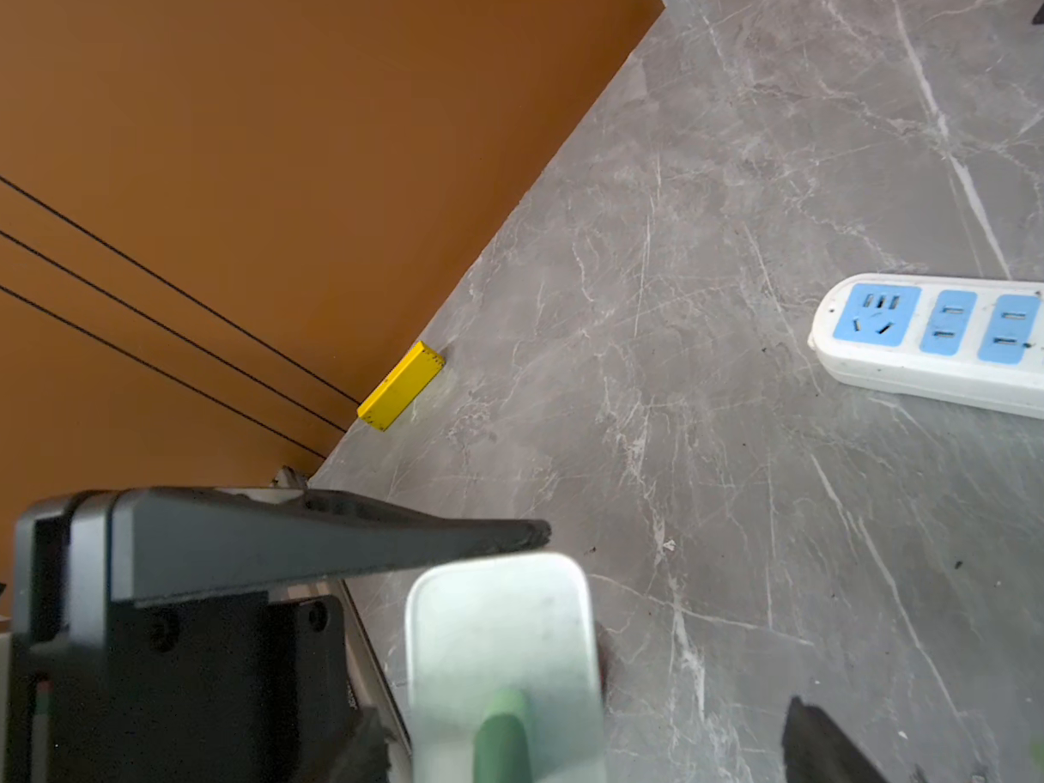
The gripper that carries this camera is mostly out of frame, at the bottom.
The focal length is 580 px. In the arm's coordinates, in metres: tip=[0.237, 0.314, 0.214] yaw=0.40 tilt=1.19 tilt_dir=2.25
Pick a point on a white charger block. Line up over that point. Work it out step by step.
White charger block: pixel (501, 647)
Going straight down, the gripper lands at: (589, 739)
Gap right in the picture: about -0.007 m
Gap up in the picture: about 0.012 m
Picture right, in the arm's axes = (cos(yaw), sin(yaw)) = (cos(0.40), sin(0.40)) = (0.921, 0.389)
Picture up, in the arm's axes = (-sin(yaw), cos(yaw)) = (-0.389, 0.921)
Move = gap right * picture right + gap up * picture up = -0.007 * (0.921, 0.389) + 0.012 * (-0.389, 0.921) = (-0.011, 0.008) m
Goal = tip + move = (0.237, 0.314) + (-0.011, 0.008) = (0.226, 0.322) m
Distance to move = sqrt((-0.011)^2 + 0.008^2) = 0.014 m
Lined up already (within 0.02 m)? 0.014 < 0.02, so yes
